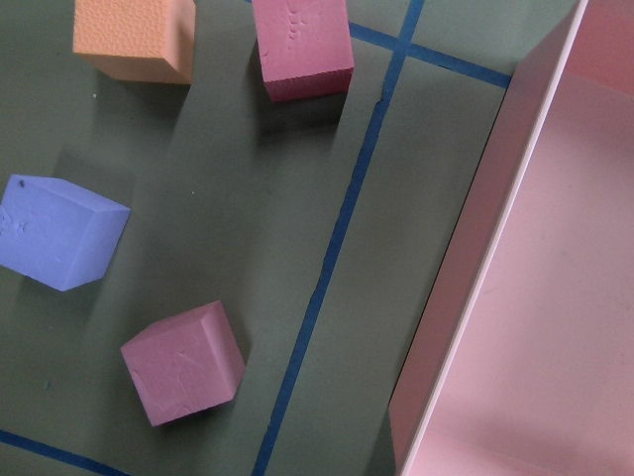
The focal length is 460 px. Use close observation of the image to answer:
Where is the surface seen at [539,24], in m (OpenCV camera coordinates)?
(0.169, -0.162, 0.349)

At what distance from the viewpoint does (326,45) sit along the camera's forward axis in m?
0.296

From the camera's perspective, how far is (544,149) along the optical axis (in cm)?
35.4

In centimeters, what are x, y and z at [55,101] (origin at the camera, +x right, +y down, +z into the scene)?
(-20.3, -10.4, 35.4)

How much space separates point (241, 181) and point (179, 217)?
0.056m

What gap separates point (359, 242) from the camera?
0.360m

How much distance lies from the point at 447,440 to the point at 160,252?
0.274 meters

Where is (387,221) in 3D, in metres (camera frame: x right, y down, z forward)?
(0.055, -0.012, 0.359)

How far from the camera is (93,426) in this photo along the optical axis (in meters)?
0.371

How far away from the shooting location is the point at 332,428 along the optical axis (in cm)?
37.1

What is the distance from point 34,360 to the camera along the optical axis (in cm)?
36.8

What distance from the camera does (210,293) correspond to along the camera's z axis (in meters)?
0.364

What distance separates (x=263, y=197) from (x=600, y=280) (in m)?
0.274

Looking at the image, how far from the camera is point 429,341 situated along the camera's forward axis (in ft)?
1.034

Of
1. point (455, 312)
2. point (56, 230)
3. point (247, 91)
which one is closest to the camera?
point (455, 312)

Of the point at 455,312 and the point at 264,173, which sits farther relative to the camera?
the point at 264,173

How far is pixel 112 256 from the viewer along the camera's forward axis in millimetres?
361

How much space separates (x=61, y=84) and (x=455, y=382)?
38.7cm

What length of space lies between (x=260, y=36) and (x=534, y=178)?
23.0 centimetres

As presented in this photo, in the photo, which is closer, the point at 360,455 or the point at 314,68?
the point at 314,68

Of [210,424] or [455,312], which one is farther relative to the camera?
[210,424]

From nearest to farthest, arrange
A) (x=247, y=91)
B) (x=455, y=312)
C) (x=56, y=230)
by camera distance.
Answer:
(x=455, y=312) < (x=56, y=230) < (x=247, y=91)

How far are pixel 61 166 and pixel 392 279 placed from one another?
274 mm
